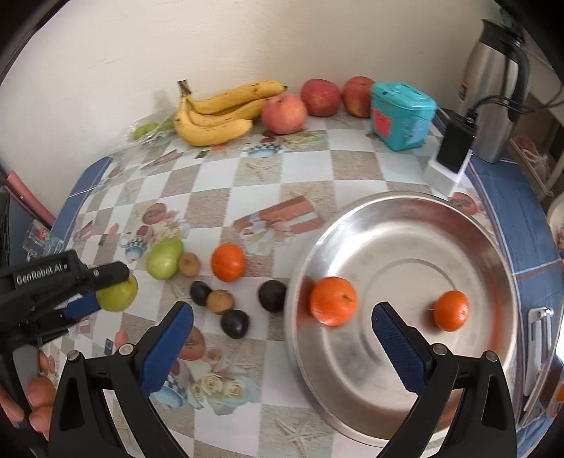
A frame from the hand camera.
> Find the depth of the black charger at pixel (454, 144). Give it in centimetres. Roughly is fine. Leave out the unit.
17
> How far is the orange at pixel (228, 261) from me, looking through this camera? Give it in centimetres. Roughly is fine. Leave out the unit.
20
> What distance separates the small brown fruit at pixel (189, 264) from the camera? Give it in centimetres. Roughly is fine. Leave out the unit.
21
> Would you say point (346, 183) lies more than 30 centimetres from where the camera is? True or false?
false
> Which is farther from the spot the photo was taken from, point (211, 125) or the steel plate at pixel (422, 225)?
point (211, 125)
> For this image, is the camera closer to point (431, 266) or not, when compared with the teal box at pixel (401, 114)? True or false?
true
